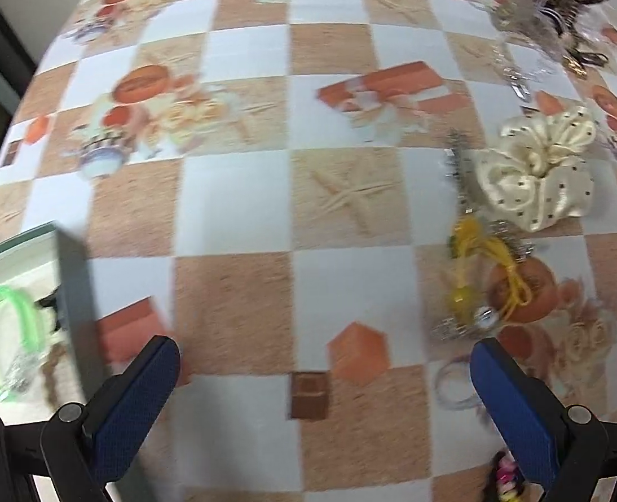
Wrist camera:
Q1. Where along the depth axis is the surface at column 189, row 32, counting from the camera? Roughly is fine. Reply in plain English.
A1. The picture puts the surface at column 189, row 32 at a depth of 24 centimeters.

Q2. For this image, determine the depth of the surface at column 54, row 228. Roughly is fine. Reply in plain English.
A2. The camera's distance to the surface at column 54, row 228 comes out to 15 centimeters.

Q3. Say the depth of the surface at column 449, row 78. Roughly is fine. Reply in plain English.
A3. The range from the camera to the surface at column 449, row 78 is 22 centimeters.

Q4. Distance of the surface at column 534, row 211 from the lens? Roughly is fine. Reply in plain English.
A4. The surface at column 534, row 211 lies at roughly 16 centimeters from the camera.

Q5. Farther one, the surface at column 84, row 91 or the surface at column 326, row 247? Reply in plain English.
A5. When the surface at column 84, row 91 and the surface at column 326, row 247 are compared by camera distance, the farther is the surface at column 84, row 91.

